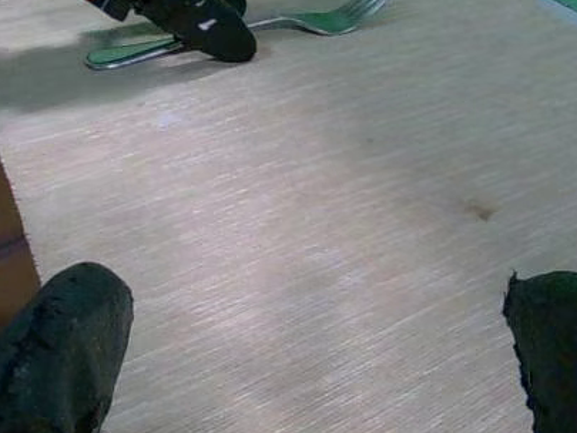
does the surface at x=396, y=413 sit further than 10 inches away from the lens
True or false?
False
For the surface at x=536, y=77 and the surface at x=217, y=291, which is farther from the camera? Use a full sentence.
Ranking the surface at x=536, y=77 and the surface at x=217, y=291 by depth, the farther comes out as the surface at x=536, y=77.
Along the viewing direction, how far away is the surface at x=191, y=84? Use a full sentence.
Relative to the camera, the surface at x=191, y=84 sits at a depth of 12.2 inches.
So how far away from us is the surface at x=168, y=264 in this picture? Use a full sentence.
From the lens, the surface at x=168, y=264 is about 8.8 inches away.
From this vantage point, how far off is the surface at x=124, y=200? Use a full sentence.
The depth at the surface at x=124, y=200 is 9.8 inches.
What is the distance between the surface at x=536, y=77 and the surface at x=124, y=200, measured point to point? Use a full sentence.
The distance of the surface at x=536, y=77 from the surface at x=124, y=200 is about 8.9 inches.
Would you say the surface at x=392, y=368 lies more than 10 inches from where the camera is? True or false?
False
